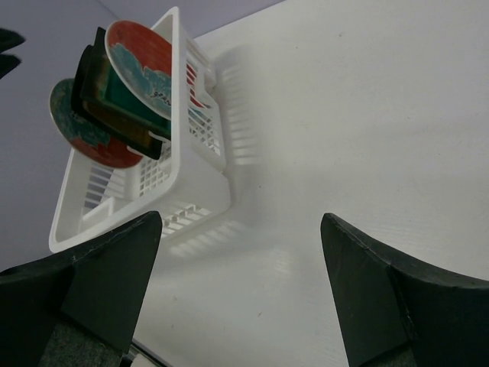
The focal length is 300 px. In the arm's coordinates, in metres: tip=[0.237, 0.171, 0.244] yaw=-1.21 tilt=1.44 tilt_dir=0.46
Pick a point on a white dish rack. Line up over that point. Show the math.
White dish rack: at (184, 185)
Spot straight below the gripper: (381, 290)
Error right in the picture ≈ -0.173 m
Error up in the picture ≈ 0.125 m
Picture right, in the arm's axes = (cos(yaw), sin(yaw)) = (cos(-1.21), sin(-1.21)) = (0.353, -0.936)
Picture up, in the arm's axes = (-sin(yaw), cos(yaw)) = (0.936, 0.353)
Move = error right × picture right + error up × picture up = -0.173 × (0.353, -0.936) + 0.125 × (0.936, 0.353) = (0.056, 0.206) m
Goal = tip + move = (0.237, 0.171) + (0.056, 0.206) = (0.293, 0.377) m
Length of the move = √(0.056² + 0.206²) = 0.213 m
Already lined up (within 0.02 m)? 0.213 ≥ 0.02, so no
